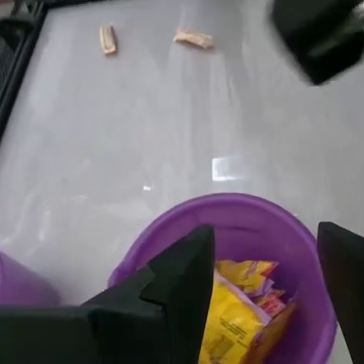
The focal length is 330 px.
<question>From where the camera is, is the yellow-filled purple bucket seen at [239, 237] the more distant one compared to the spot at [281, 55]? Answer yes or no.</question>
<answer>no</answer>
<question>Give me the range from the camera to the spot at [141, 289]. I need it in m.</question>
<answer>Depth: 0.066 m.</answer>
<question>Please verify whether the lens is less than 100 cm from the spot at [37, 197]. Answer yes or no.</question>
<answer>yes</answer>
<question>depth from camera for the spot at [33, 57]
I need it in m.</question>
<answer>Depth: 0.677 m.</answer>
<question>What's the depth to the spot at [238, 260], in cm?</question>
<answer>I'd say 32.7 cm.</answer>
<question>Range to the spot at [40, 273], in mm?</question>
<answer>It's roughly 441 mm from the lens.</answer>
